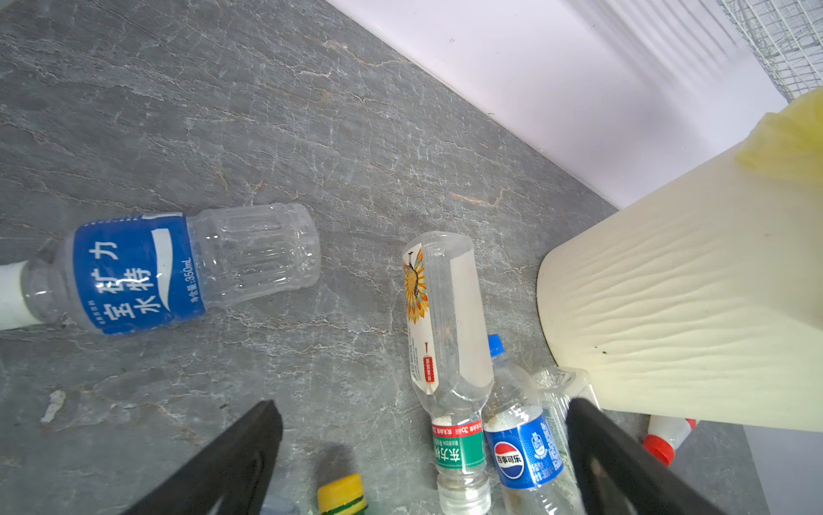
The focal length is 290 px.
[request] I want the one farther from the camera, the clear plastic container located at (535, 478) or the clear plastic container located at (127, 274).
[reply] The clear plastic container located at (535, 478), I'd say.
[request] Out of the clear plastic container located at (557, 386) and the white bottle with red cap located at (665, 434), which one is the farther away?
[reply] The white bottle with red cap sits farther back.
